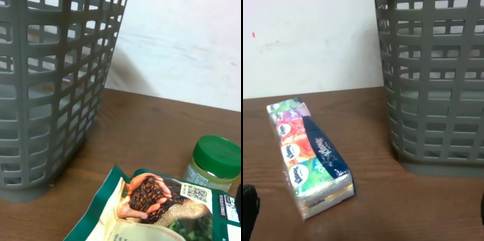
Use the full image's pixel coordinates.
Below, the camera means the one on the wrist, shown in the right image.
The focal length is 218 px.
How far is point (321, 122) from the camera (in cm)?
48.5
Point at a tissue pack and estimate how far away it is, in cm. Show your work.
Location: (309, 157)
Endpoints: (284, 163), (330, 143)
Size in pixels = √((330 − 284)² + (163 − 143)²) = 50 px
Real size ≈ 6.9 cm
Depth = focal length × real size ÷ size in pixels = 218 × 6.9 ÷ 50 = 30.1 cm
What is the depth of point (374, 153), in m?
0.381
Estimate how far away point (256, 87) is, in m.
0.601
